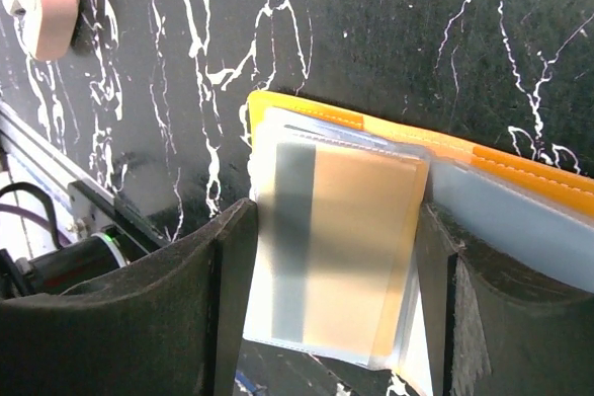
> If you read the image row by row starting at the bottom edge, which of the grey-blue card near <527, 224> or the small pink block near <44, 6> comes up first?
the grey-blue card
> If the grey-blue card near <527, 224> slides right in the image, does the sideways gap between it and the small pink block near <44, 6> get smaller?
no
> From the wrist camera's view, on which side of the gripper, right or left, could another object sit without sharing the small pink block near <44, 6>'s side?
right
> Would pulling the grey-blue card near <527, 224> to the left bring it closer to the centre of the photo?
yes
